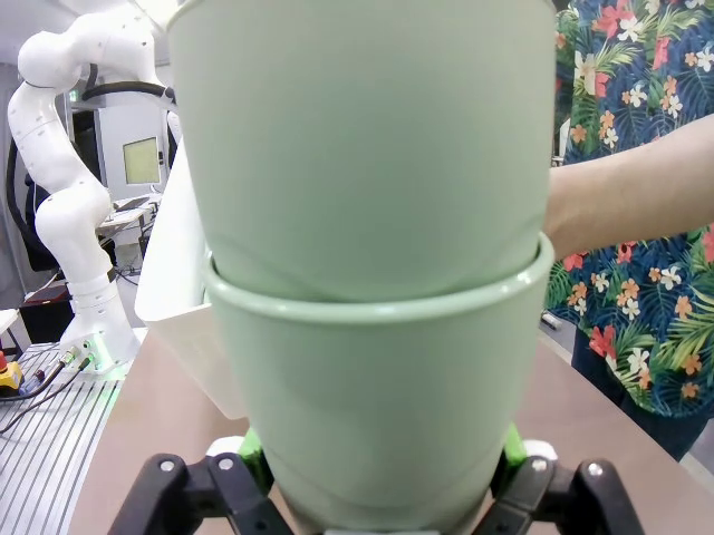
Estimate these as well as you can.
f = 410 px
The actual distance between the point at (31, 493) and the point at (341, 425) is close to 78 centimeters.
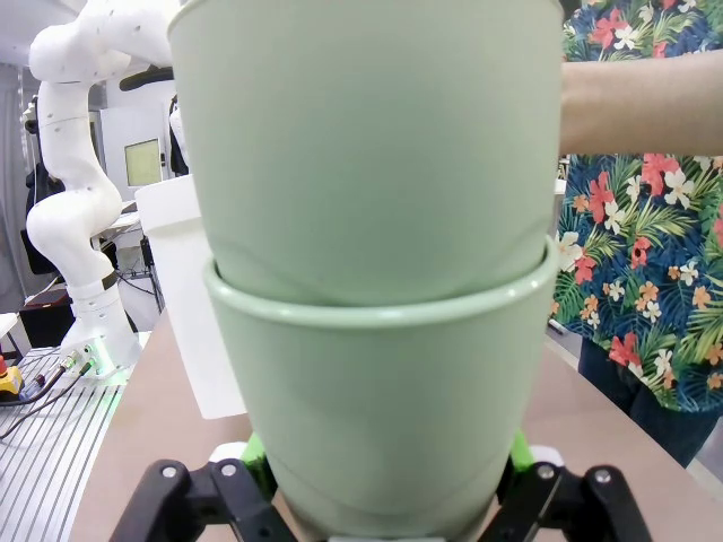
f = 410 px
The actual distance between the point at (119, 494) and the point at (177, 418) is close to 14 centimeters.
